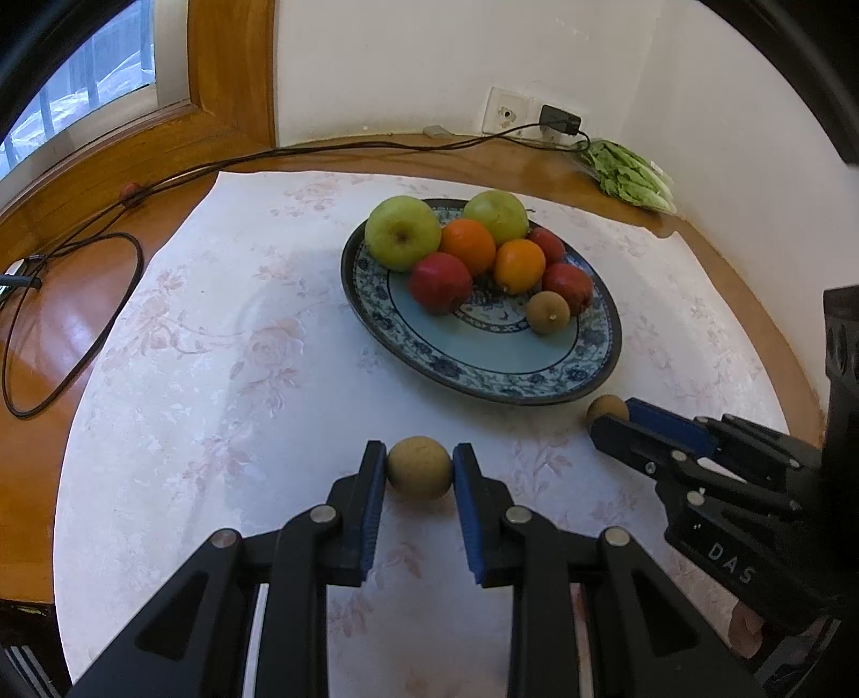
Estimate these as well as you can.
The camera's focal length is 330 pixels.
What depth would a depth sensor at the camera report for the patterned plate near 481,350?
A) 27 centimetres B) 17 centimetres C) 11 centimetres D) 42 centimetres
-> B
Let me know whether the red apple near 439,282 exceeds 2 centimetres in width.
A) No B) Yes
-> B
Camera-to-red apple near 439,282 range?
A) 11 centimetres B) 16 centimetres
-> B
Guess how far the small brown fruit near 419,461 is from the lens.
A) 23 centimetres B) 11 centimetres
-> B
